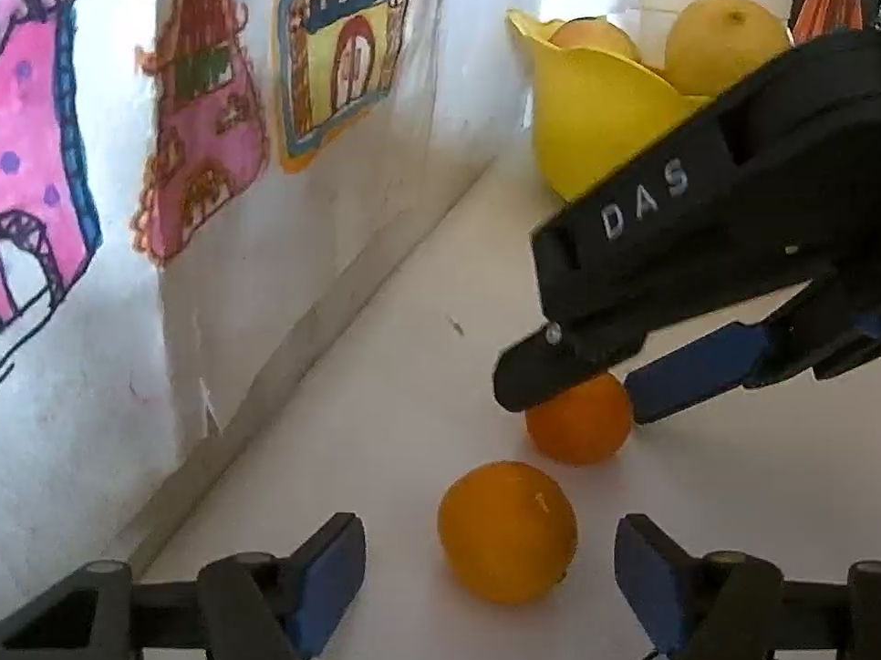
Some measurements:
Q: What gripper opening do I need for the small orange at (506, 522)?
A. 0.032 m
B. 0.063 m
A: A. 0.032 m
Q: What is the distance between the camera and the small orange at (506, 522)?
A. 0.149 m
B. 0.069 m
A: A. 0.149 m
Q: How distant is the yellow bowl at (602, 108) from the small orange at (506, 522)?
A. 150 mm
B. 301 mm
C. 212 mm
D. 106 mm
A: C. 212 mm
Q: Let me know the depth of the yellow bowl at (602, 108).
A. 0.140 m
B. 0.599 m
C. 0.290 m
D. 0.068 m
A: C. 0.290 m
